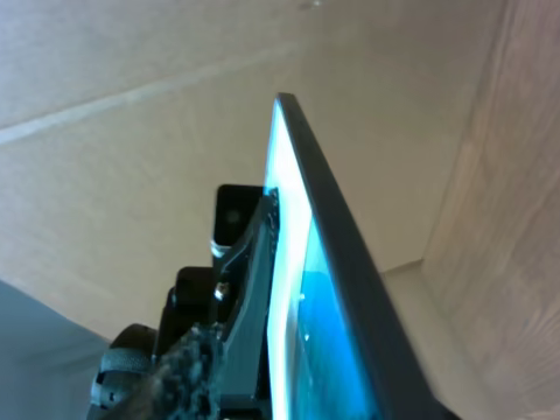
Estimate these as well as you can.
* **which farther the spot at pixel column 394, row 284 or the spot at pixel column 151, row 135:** spot at pixel column 394, row 284
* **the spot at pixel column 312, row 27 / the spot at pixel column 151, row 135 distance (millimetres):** 215
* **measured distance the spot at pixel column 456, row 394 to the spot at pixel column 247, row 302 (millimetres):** 914
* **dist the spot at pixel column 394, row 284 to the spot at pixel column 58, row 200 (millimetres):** 841
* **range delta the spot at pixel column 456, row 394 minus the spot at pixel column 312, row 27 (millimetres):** 459
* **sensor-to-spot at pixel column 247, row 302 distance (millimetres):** 136
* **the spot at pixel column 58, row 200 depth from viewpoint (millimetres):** 471
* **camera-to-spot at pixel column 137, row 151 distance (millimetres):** 449
